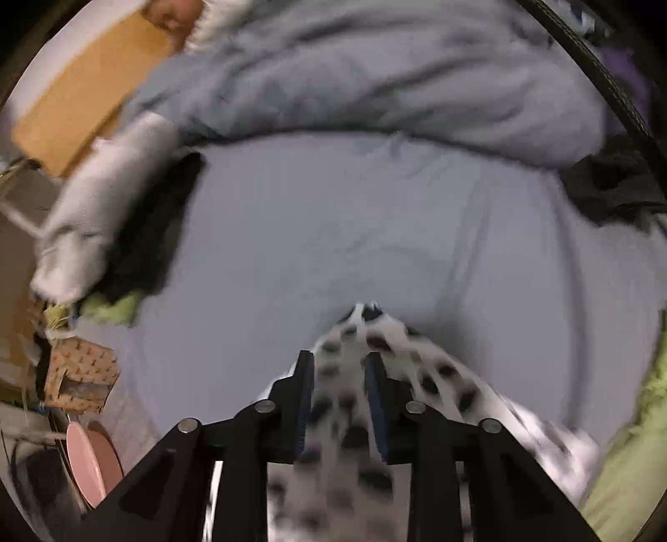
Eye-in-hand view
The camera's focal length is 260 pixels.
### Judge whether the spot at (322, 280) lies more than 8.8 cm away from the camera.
Yes.

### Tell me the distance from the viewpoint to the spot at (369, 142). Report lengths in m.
0.236 m.

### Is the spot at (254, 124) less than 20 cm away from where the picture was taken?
No.

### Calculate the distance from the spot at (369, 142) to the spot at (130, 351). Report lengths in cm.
34.8 cm.

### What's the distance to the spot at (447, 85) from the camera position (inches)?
6.5 in.

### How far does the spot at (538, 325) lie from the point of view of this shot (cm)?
14.5 cm.

